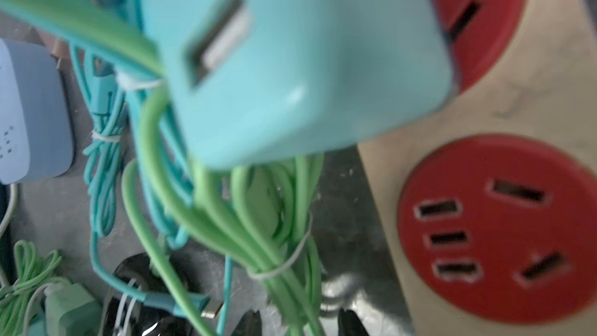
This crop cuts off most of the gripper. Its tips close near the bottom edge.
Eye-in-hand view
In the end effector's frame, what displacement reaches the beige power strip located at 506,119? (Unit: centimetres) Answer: right by 3.8; up by 7.4; back by 1.4
